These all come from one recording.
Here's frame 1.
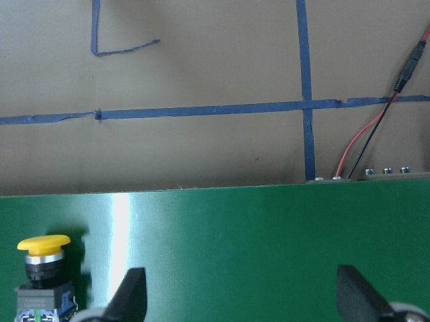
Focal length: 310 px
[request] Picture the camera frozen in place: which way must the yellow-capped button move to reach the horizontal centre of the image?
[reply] right
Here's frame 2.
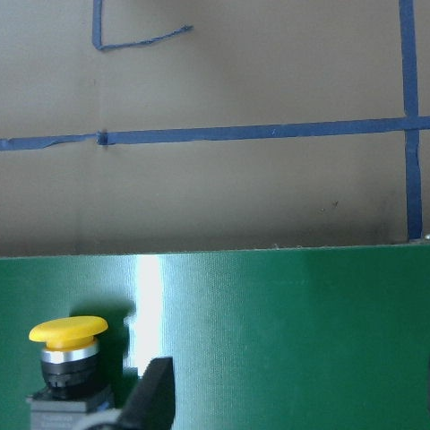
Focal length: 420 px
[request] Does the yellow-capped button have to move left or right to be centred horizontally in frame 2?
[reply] right
